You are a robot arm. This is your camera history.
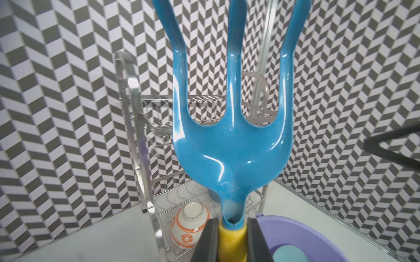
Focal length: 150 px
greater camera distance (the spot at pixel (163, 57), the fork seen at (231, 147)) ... the spot at pixel (163, 57)
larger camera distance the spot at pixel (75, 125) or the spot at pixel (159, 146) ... the spot at pixel (159, 146)
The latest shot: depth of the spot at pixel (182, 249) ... 37.6 cm
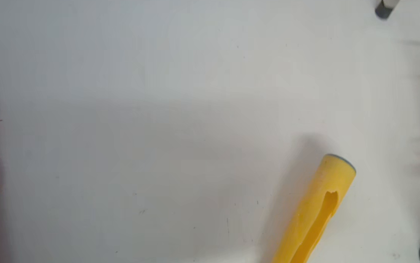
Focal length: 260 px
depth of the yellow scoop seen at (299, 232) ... 15.8 cm
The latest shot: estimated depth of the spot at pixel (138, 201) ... 18.6 cm
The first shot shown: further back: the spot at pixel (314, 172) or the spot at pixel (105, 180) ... the spot at pixel (314, 172)
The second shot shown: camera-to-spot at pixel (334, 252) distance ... 16.9 cm
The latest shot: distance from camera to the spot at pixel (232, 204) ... 18.4 cm
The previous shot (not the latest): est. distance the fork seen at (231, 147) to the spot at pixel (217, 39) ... 51.6 cm
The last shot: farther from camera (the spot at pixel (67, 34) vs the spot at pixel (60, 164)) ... the spot at pixel (67, 34)
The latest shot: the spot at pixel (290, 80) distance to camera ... 22.6 cm
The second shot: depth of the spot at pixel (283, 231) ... 17.6 cm
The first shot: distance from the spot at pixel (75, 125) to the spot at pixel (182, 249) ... 38.8 cm
